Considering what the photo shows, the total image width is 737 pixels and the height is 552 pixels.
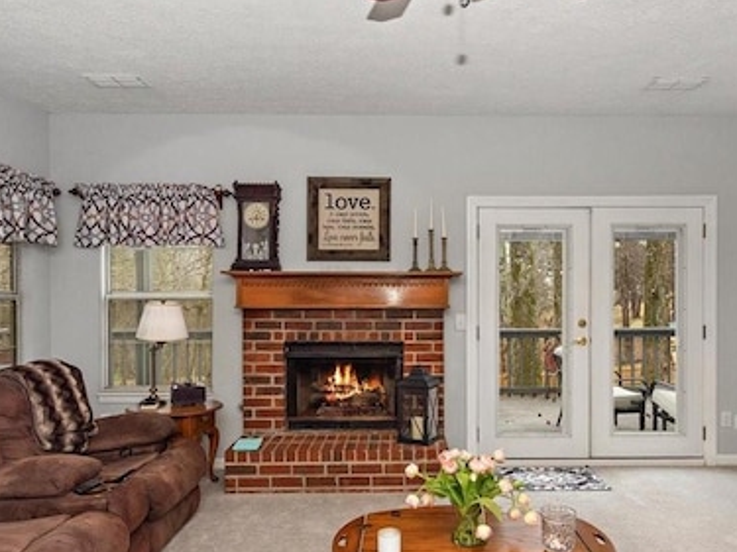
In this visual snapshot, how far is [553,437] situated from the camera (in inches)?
185

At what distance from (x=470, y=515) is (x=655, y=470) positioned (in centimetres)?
292

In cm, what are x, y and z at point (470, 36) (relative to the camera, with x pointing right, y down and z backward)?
(55, -127, -331)

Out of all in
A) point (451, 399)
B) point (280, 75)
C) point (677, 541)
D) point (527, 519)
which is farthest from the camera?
point (451, 399)

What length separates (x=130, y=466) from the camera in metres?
3.32

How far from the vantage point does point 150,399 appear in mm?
4322

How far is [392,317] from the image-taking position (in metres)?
4.66

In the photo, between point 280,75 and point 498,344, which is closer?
point 280,75

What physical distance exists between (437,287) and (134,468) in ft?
7.65

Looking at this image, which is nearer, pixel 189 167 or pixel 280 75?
pixel 280 75

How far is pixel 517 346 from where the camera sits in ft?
15.6

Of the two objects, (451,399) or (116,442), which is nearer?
(116,442)

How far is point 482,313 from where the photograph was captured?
15.5ft

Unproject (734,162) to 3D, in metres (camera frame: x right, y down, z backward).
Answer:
(2.83, -0.88, -4.66)

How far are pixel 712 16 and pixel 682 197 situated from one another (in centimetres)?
191

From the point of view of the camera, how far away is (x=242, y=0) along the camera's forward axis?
9.81ft

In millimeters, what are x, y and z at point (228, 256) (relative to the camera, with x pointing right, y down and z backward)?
(-1057, -143, -4802)

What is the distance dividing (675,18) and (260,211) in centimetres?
299

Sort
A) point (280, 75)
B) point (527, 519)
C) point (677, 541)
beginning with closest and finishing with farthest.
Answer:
point (527, 519) < point (677, 541) < point (280, 75)

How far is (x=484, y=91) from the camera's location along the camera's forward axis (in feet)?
13.6

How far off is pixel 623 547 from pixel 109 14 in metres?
3.74

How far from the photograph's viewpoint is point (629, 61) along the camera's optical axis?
3611 mm

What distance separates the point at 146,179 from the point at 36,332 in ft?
4.52
